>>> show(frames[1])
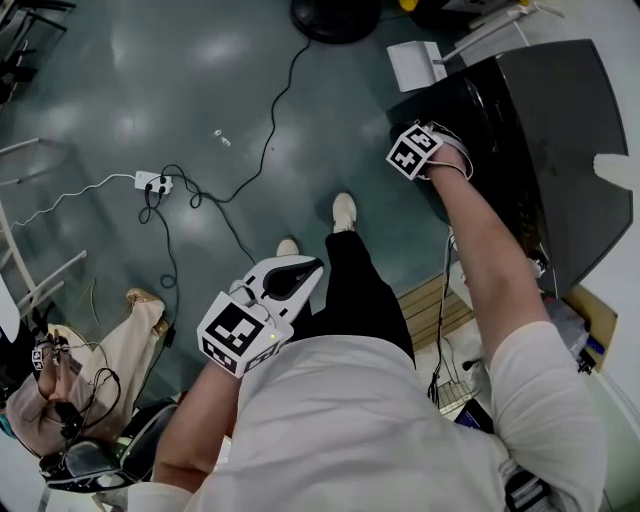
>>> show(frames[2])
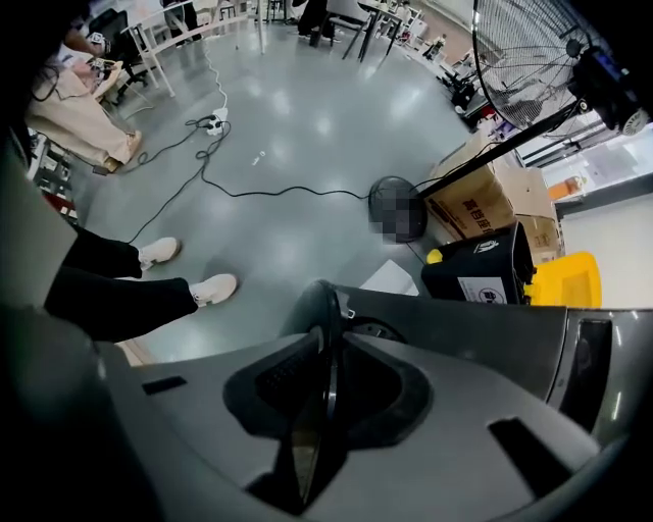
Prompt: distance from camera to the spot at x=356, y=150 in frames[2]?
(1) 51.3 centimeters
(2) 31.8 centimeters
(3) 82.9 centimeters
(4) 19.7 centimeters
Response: (3) 82.9 centimeters

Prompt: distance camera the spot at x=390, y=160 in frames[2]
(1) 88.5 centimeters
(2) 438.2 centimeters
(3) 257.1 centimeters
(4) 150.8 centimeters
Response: (1) 88.5 centimeters

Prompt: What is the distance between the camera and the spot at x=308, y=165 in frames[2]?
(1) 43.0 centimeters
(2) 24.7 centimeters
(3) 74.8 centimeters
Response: (3) 74.8 centimeters

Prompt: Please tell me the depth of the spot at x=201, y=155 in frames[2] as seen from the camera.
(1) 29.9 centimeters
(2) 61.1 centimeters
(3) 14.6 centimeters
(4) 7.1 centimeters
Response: (2) 61.1 centimeters

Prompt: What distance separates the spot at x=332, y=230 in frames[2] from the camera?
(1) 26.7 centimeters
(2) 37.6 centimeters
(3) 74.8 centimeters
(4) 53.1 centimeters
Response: (3) 74.8 centimeters

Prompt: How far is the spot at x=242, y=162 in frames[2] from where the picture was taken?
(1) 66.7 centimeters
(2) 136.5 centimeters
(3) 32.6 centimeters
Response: (1) 66.7 centimeters

